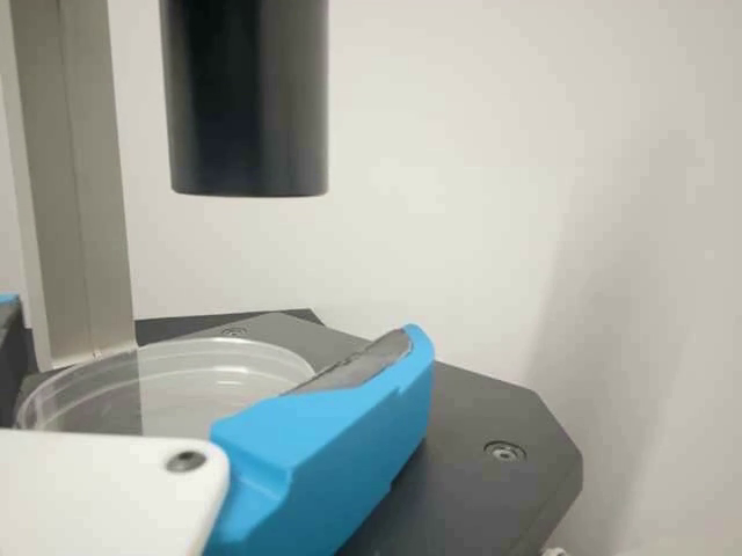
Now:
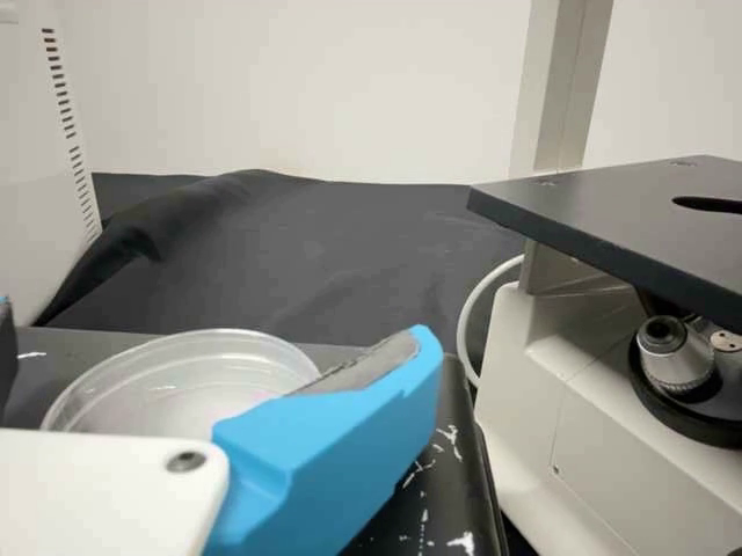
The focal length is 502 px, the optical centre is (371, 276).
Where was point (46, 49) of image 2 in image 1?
out of view
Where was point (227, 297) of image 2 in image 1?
out of view
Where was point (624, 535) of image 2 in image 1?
out of view
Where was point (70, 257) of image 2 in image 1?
out of view
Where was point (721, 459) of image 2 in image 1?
out of view
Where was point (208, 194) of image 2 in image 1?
out of view
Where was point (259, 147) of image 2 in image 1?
out of view
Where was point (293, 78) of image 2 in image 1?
out of view
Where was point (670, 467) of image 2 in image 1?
out of view
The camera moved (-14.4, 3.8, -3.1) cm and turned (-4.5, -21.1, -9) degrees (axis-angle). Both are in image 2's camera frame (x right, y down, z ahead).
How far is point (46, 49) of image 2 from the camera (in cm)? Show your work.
Match in image 1: out of view, so can't triangulate
Depth by eye ~ 47.8 cm
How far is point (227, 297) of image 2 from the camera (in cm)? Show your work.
Match in image 1: out of view, so can't triangulate
Depth by eye ~ 51.5 cm
